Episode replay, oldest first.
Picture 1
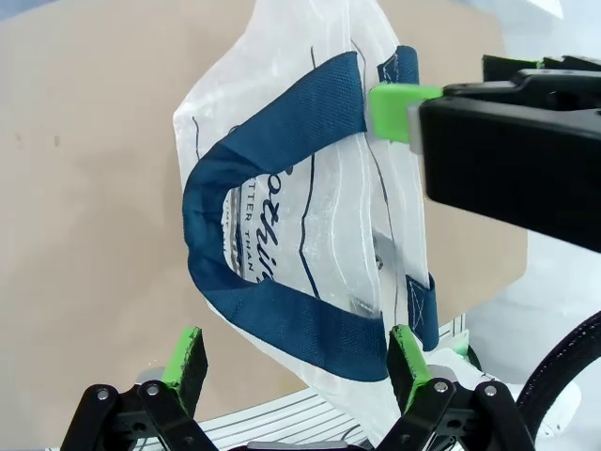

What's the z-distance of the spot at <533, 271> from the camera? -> approx. 31.1 in
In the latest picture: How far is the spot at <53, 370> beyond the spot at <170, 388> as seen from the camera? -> approx. 9.0 in
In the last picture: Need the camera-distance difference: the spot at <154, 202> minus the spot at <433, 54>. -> approx. -6.3 in
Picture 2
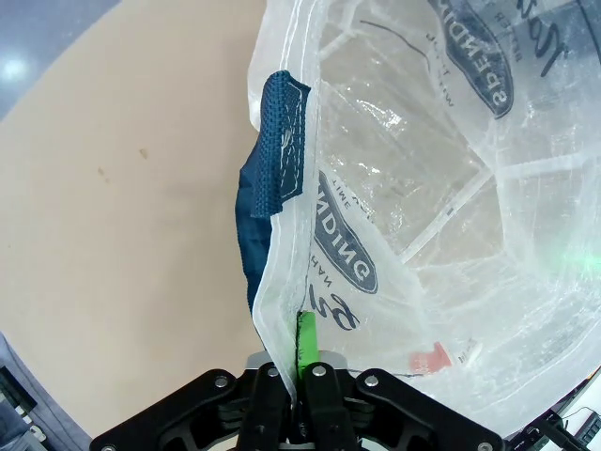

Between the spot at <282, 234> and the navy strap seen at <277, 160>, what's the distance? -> approx. 0.9 in
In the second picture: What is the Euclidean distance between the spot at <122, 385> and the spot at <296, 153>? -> approx. 15.9 in
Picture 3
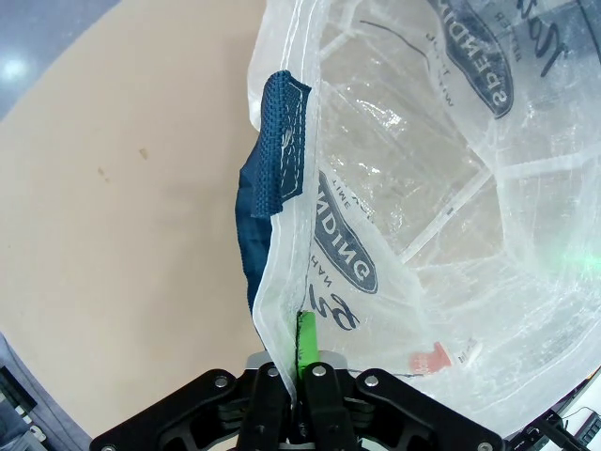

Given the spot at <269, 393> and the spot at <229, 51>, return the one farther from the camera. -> the spot at <229, 51>
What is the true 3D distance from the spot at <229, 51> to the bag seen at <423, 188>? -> approx. 9.8 in
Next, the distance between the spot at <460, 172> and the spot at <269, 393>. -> approx. 11.6 in
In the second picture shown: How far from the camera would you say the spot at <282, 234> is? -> approx. 4.3 in
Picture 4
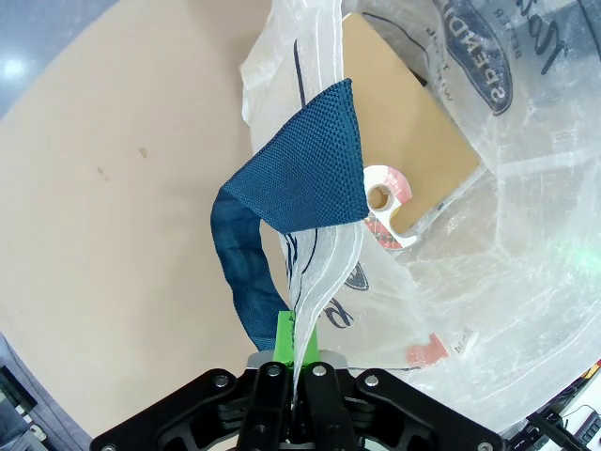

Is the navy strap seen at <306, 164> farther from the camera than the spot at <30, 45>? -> nope
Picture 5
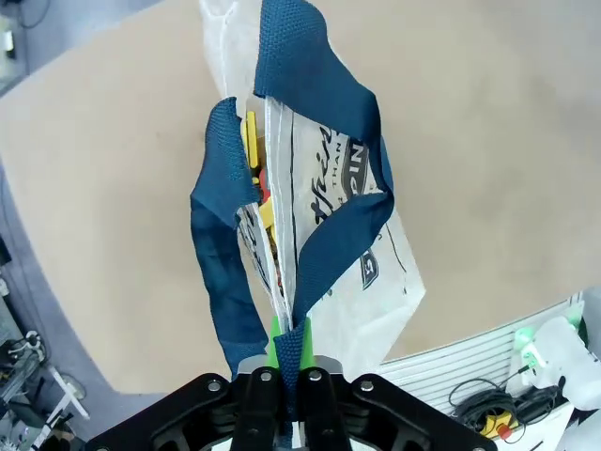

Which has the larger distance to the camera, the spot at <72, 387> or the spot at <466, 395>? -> the spot at <72, 387>
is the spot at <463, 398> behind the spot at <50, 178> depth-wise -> yep
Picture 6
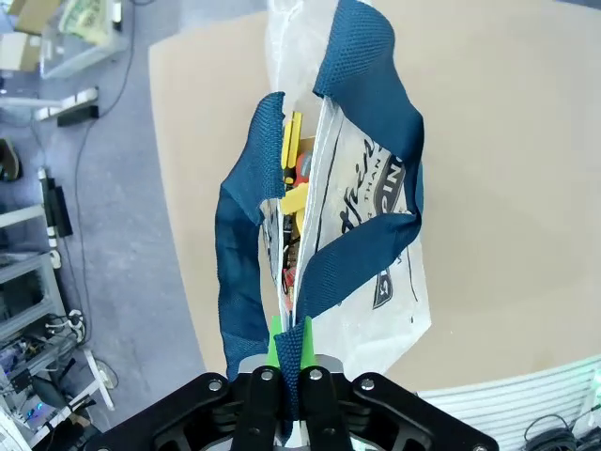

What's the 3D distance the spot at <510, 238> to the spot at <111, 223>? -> approx. 67.4 in
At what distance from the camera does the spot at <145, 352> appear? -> approx. 68.3 in
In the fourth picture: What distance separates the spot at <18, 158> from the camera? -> approx. 12.2 in
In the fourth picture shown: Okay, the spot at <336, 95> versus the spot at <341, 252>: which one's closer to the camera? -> the spot at <336, 95>
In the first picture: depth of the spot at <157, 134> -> approx. 14.3 in
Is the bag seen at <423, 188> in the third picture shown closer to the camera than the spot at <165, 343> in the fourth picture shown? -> yep
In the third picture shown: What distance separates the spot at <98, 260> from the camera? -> approx. 13.6 in
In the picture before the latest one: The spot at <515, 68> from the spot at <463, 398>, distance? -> approx. 31.8 in
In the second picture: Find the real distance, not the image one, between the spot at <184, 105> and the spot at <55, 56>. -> approx. 7.4 in
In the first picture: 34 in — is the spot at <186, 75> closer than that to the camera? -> yep
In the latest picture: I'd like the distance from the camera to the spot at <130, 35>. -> approx. 51.5 in
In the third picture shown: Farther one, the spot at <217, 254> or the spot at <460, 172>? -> the spot at <217, 254>
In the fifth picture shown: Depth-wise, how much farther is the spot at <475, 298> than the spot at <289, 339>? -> approx. 14.9 in
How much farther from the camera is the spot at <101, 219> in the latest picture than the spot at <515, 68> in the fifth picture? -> 48.4 in
